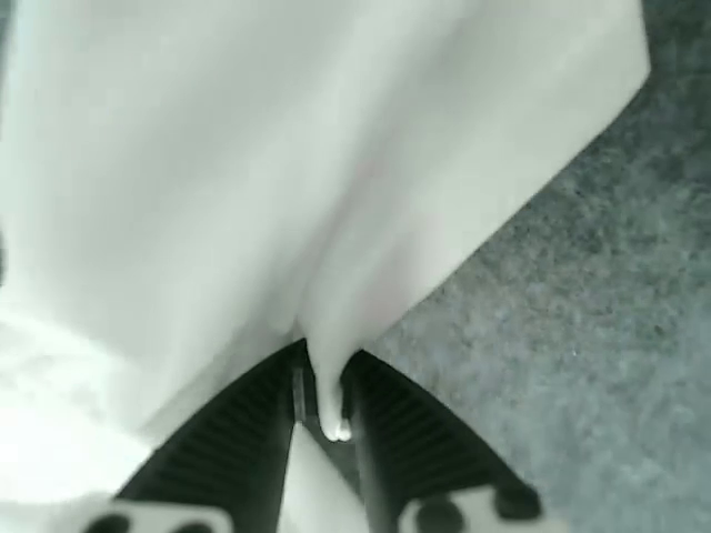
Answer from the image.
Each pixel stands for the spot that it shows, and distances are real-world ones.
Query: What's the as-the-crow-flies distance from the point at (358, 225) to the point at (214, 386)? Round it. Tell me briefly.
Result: About 0.06 metres, straight-line.
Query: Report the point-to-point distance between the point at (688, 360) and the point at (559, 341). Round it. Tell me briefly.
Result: Approximately 0.04 metres.
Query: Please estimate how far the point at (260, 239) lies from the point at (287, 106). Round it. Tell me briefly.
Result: Best guess: 0.03 metres.
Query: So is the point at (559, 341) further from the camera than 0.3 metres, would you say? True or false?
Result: false
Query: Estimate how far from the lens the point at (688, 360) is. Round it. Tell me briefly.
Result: The camera is 0.15 metres from the point at (688, 360).
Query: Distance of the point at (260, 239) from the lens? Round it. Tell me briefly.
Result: About 0.13 metres.
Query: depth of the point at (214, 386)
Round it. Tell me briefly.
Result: I'd say 0.14 metres.
